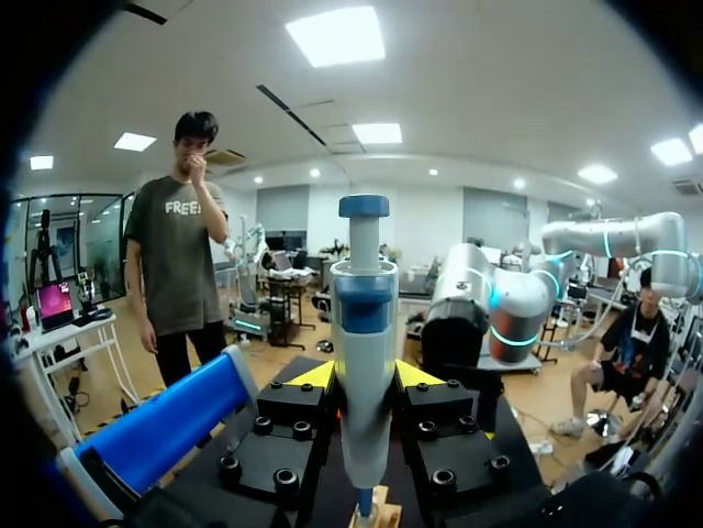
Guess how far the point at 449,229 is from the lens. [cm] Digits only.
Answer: 497.8
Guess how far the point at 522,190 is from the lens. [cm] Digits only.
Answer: 410.6
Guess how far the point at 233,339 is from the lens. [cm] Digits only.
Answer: 235.9
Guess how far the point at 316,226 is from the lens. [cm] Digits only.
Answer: 556.6
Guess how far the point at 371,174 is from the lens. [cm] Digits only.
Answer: 449.1
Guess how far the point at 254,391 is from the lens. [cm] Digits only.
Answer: 27.1
